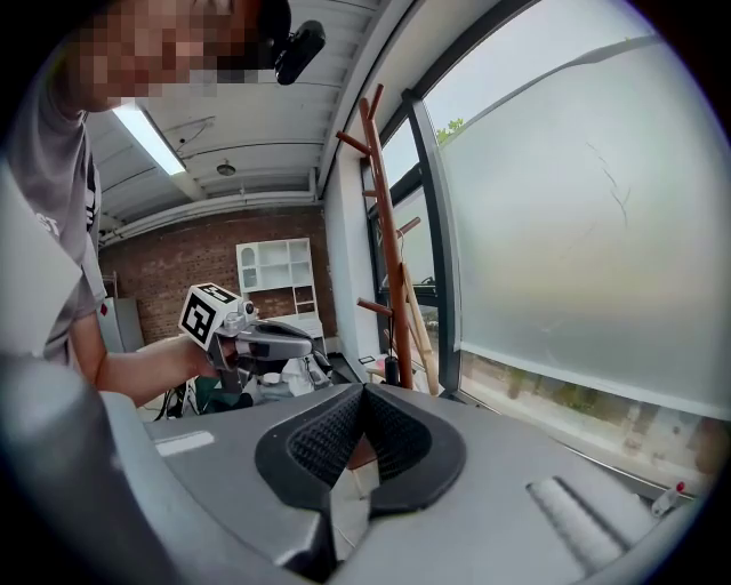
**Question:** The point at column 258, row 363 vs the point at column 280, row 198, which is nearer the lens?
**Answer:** the point at column 258, row 363

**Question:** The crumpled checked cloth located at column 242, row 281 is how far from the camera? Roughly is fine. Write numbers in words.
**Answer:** not in this picture

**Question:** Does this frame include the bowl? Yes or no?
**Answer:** no

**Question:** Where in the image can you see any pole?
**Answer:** column 392, row 274

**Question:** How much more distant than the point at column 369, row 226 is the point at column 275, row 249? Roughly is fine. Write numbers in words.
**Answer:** forty-nine centimetres

